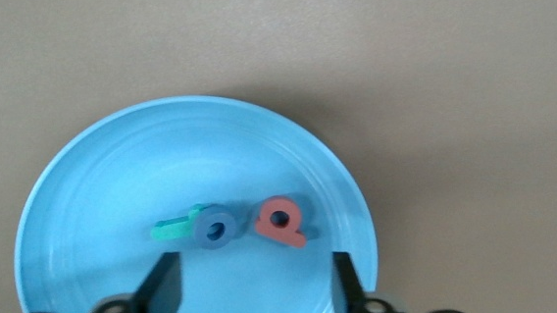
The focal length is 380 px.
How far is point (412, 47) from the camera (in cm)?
22.0
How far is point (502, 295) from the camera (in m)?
0.25
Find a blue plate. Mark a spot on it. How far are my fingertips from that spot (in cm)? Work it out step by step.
Where the fingertips would meet: at (255, 268), depth ≈ 16.4 cm
Blue plate: at (162, 157), depth ≈ 21.6 cm
Forward = object depth − fingertip depth = 21.6 − 16.4 = 5.2 cm
Right of the fingertips ≈ -5.6 cm
Down from the fingertips ≈ -4.4 cm
Distance = √(forward² + right² + down²) = √(5.2² + (-5.6)² + (-4.4)²) = 8.8 cm
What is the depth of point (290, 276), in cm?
23.2
